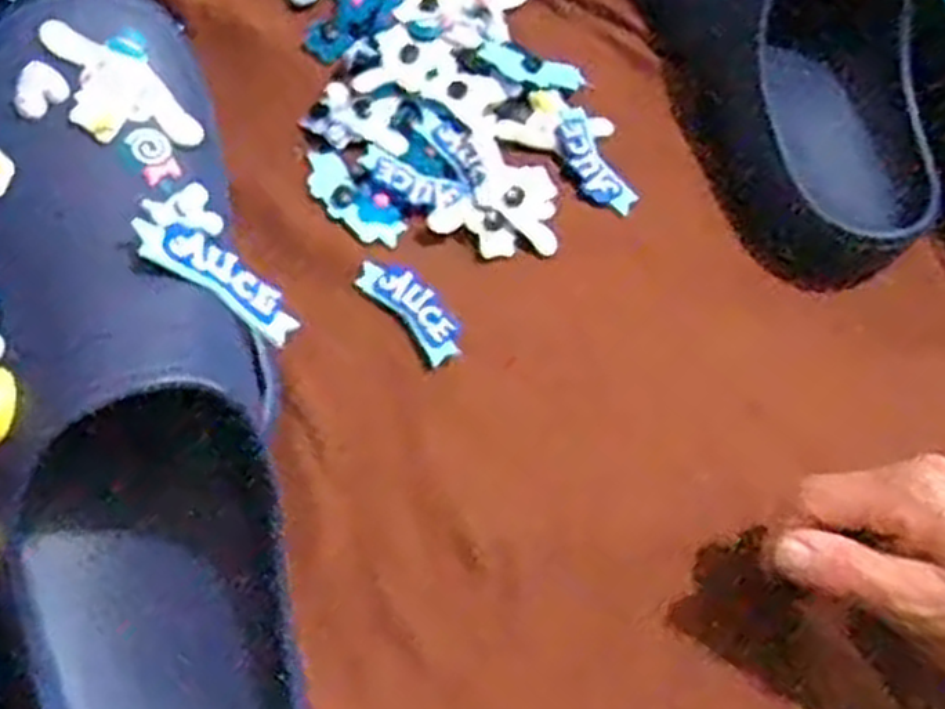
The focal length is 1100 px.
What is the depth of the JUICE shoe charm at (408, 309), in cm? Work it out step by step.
Endpoints: (367, 260), (456, 358)
Physical span ≈ 6.2 cm
Span in pixels = √((456 − 367)² + (358 − 260)²) = 132 px
Depth = focal length × physical span ÷ span in pixels = 1100 × 6.2 ÷ 132 = 51.7 cm
